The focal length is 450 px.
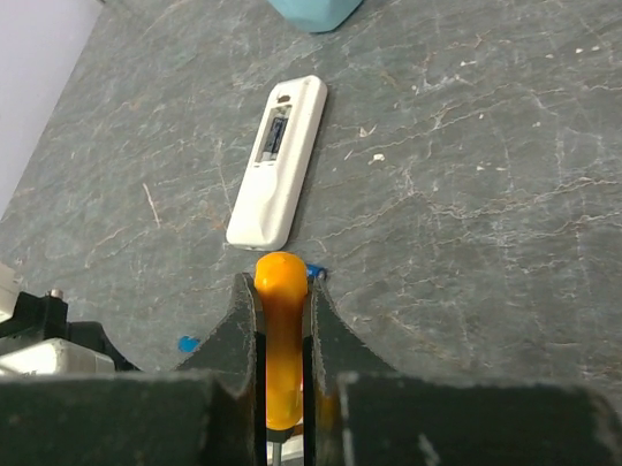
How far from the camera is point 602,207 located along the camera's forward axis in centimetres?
20.2

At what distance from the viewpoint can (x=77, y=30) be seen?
0.764 meters

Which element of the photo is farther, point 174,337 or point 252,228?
point 174,337

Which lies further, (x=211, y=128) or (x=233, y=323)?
(x=211, y=128)

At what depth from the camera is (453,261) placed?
23.1 centimetres

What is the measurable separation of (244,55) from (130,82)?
0.206 m

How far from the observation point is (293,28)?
15.36 inches

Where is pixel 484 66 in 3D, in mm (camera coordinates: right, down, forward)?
(101, -97, 265)

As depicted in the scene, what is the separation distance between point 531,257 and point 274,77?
256 mm

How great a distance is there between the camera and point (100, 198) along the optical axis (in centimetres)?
47.7

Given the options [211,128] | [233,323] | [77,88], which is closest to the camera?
[233,323]

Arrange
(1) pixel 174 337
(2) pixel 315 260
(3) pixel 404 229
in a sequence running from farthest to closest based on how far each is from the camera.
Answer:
(1) pixel 174 337 → (2) pixel 315 260 → (3) pixel 404 229

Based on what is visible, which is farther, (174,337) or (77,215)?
(77,215)

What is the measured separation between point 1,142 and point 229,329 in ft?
2.499

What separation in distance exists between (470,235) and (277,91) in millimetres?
183

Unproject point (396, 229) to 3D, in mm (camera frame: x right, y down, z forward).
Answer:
(48, -2, 257)

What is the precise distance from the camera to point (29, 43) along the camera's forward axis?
705mm

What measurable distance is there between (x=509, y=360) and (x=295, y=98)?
0.216 m

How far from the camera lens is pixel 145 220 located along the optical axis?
0.409 meters

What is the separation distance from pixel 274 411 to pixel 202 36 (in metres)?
0.446

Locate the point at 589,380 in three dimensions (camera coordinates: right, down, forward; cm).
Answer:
(11.0, 5.9, 18.1)

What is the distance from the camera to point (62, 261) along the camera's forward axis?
1.550 ft

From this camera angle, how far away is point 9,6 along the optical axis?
68.1 centimetres
